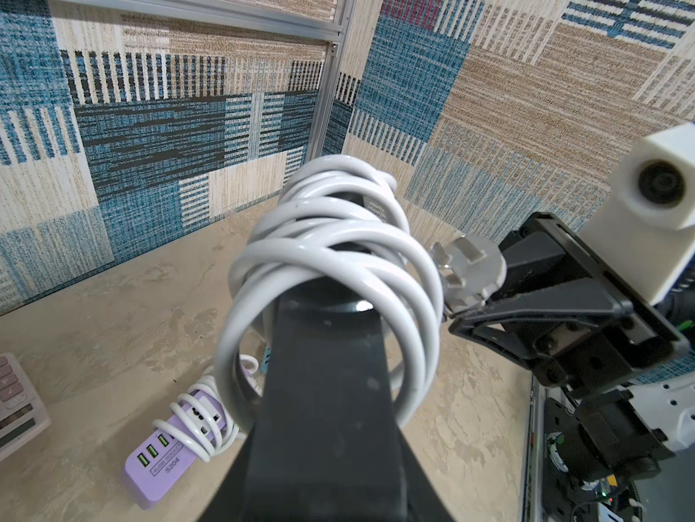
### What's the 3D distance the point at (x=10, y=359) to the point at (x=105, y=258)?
Somewhere around 7.1 inches.

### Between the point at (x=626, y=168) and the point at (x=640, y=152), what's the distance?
The distance is about 0.4 inches.

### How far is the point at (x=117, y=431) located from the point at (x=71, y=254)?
Best guess: 10.5 inches.

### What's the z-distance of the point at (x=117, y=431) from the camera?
It's about 12.9 inches away.

